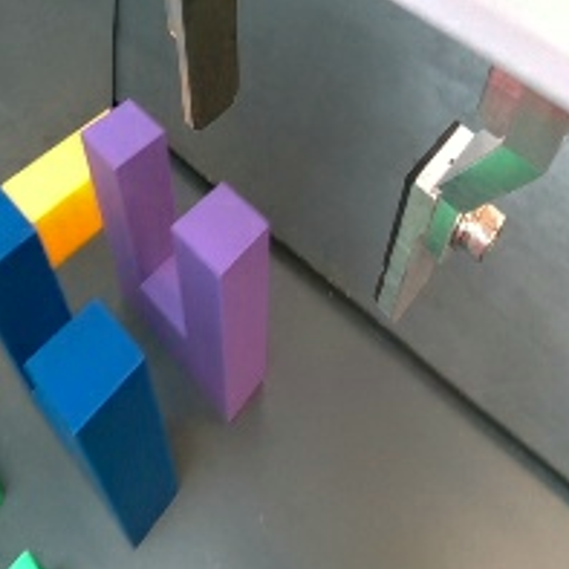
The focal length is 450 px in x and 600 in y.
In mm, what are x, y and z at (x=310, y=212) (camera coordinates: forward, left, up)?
(306, -17, 37)

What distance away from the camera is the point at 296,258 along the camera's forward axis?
1.048ft

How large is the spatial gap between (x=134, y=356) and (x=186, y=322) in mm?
72

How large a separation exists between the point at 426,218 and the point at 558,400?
18.2 cm

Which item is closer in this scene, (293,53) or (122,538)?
(122,538)

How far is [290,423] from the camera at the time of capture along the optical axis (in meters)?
0.261

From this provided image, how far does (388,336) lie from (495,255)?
0.072 metres

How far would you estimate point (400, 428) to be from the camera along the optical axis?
26.4cm

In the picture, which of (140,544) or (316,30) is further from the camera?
(316,30)

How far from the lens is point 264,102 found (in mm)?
323

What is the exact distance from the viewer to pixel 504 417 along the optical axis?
0.259 meters

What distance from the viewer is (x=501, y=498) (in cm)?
24.9

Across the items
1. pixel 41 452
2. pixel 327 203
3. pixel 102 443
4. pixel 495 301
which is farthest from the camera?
pixel 327 203

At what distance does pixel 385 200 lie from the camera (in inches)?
11.28

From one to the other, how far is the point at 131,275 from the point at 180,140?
0.122 meters

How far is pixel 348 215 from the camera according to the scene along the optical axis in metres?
0.296

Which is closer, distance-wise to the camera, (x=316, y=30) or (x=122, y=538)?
(x=122, y=538)

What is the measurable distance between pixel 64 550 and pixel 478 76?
0.294m

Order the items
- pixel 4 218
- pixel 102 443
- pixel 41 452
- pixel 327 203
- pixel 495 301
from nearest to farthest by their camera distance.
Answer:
pixel 102 443 < pixel 4 218 < pixel 41 452 < pixel 495 301 < pixel 327 203

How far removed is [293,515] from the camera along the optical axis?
23.6 cm

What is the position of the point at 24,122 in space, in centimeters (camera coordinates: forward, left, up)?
(33.3, 19.8, 9.3)

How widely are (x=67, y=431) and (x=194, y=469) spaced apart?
0.335 ft

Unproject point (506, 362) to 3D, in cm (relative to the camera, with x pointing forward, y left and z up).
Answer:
(25.9, -12.5, -3.3)
